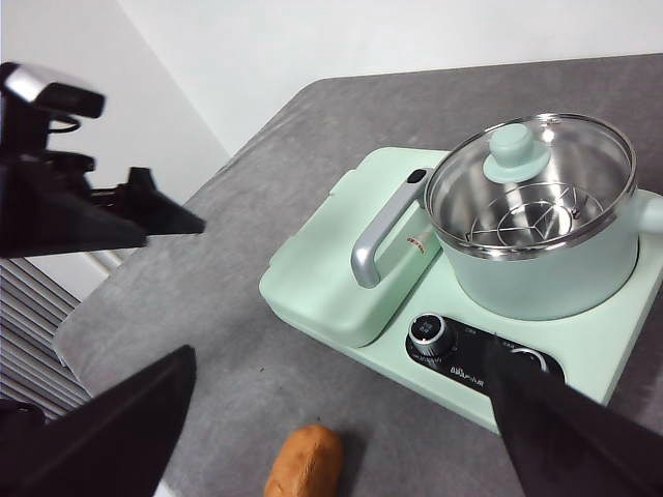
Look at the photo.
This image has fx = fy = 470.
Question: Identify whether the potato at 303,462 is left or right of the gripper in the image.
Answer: left

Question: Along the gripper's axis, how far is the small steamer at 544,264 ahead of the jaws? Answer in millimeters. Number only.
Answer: 200

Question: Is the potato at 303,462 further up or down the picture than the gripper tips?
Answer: down

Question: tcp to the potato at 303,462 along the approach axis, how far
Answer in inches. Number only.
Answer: 8.0

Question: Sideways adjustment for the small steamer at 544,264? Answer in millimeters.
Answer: right: 144

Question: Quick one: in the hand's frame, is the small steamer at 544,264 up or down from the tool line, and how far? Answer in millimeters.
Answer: down: 59

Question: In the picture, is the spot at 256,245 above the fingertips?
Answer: yes

